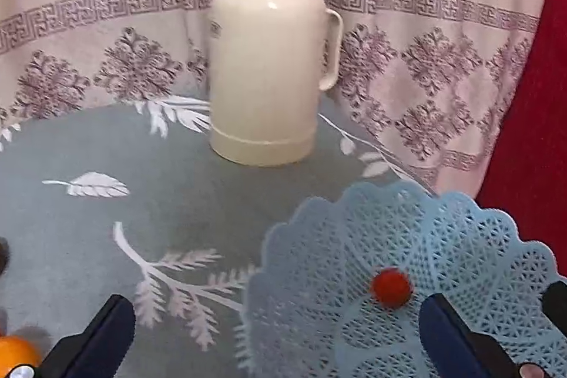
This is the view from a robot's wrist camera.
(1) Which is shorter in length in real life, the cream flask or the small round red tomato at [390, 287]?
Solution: small round red tomato
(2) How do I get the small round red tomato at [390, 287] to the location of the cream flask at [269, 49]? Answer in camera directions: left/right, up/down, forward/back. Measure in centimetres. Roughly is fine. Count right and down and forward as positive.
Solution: (-8, -20, 9)
